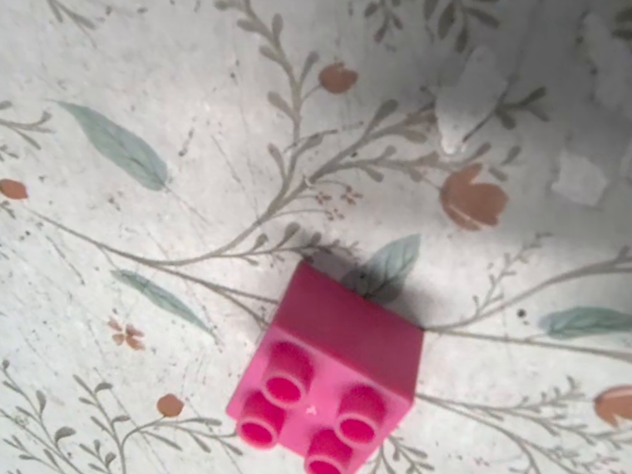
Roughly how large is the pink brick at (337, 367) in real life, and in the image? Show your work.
Real size ≈ 3.5 cm
Edge pixels: (291, 451), (372, 304)
Size in the image = √((372 − 291)² + (451 − 304)²) = 168 px
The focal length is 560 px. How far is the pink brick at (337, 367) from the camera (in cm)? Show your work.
Distance = focal length × real size / size in the image = 560 × 3.5 / 168 = 11.7 cm
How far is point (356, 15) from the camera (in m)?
0.093
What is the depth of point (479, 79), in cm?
9.3
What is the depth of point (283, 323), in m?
0.109
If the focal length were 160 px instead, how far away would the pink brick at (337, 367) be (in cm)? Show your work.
Distance = focal length × real size / size in the image = 160 × 3.5 / 168 = 3.3 cm
